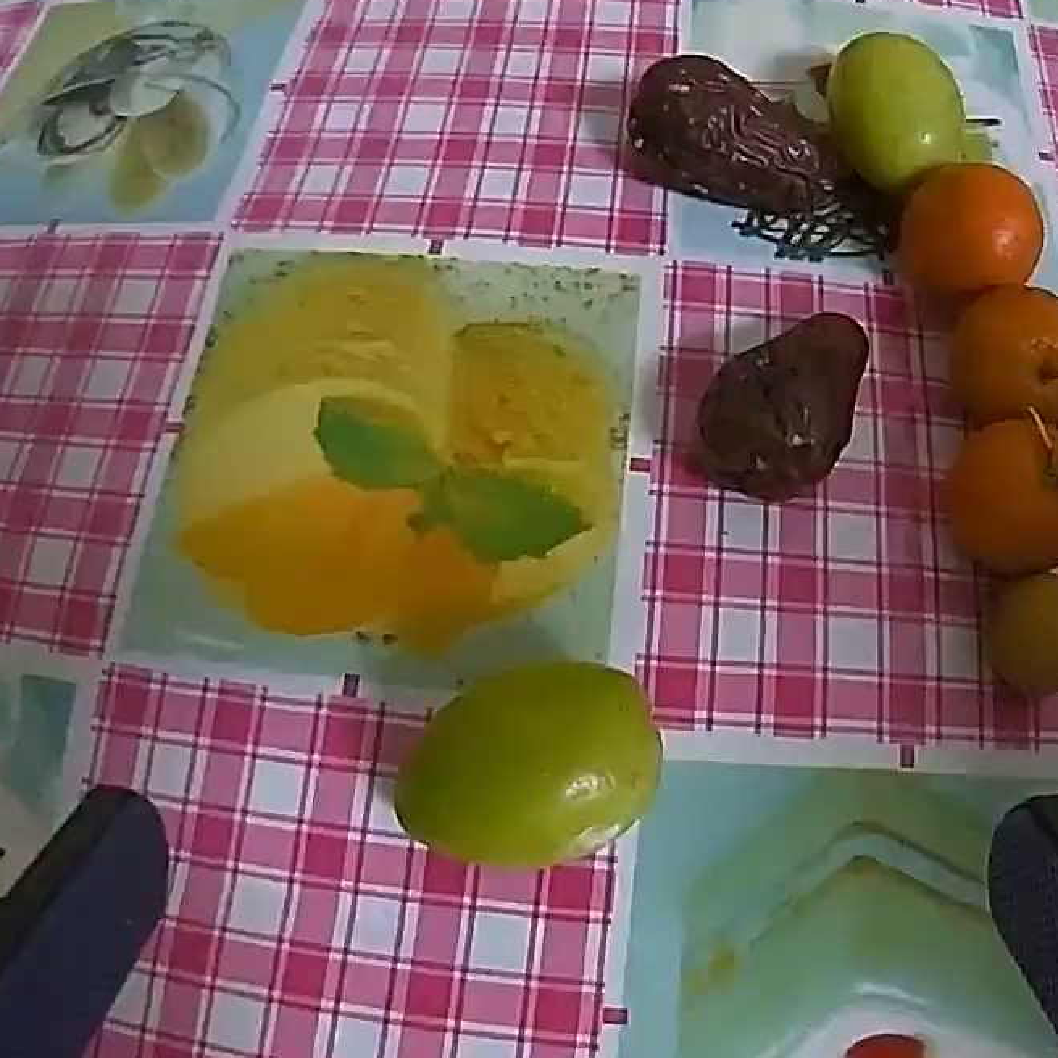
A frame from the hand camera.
Q1. Would you be wrong to say the dark brown wrinkled fruit near [781, 407] is in neither the centre nor the left of the picture?
A) yes B) no
A1. B)

Q2. Suppose the image were accidentally flipped horizontally. Would the green fruit near [539, 763] then show up to the right or left of the dark brown wrinkled fruit near [781, 407]?
A) right B) left
A2. A)

